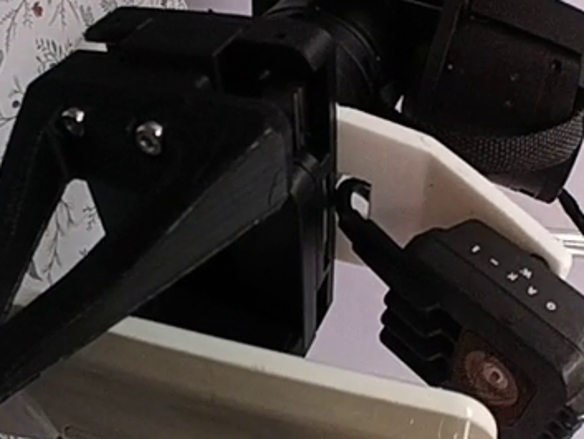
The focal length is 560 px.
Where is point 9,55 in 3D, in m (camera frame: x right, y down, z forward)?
(-0.196, -0.122, 0.356)

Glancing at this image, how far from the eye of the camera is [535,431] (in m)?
0.109

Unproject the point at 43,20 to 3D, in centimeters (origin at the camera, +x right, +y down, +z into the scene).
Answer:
(-18.5, -15.8, 38.9)

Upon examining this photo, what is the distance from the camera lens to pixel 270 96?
0.117 m

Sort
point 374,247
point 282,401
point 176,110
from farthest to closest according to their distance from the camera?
1. point 374,247
2. point 176,110
3. point 282,401

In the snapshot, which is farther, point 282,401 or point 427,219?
point 427,219

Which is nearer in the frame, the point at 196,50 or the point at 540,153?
the point at 196,50

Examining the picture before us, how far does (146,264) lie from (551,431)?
8.9cm

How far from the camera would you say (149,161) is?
0.114 meters

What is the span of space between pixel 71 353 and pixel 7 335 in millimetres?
12

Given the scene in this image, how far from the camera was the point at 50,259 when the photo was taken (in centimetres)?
41.1

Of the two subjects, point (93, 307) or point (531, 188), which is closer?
point (93, 307)

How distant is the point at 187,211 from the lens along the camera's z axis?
99 millimetres

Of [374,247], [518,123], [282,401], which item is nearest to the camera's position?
[282,401]

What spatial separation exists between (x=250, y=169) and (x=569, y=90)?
0.404 feet

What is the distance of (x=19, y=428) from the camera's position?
0.109 metres

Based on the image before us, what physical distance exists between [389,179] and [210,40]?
0.181 feet

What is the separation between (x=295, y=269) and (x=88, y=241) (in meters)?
0.371

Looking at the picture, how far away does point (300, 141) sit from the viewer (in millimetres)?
124

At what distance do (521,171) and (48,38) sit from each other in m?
0.364

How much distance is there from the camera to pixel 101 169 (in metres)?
0.122

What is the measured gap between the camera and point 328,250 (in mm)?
155

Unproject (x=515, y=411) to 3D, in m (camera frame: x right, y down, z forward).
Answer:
(0.050, 0.040, 0.112)
